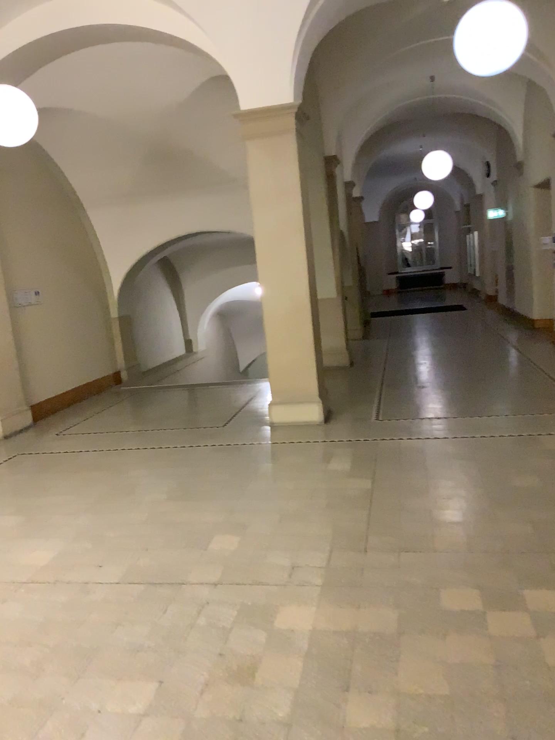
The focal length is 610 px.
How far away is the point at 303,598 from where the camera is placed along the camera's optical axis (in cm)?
315

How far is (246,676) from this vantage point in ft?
8.53

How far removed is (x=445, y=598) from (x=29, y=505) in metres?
3.34

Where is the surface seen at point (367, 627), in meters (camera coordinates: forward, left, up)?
(2.85, -0.42, -1.24)

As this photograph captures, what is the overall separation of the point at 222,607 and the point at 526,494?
7.44 feet

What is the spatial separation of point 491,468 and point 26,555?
3.37 meters

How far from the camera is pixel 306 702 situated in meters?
2.41

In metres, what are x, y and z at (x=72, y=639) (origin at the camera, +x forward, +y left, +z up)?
(2.99, 1.00, -1.35)

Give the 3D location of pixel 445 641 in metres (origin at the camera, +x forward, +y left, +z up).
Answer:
(2.69, -0.74, -1.23)

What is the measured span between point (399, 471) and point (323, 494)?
0.68m

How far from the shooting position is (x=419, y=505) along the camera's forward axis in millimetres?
4137

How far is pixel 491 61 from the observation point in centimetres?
432

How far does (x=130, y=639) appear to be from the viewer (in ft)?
9.65

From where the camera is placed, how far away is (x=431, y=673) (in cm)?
250

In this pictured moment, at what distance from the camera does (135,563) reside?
3697 mm

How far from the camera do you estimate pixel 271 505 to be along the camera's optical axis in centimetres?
442
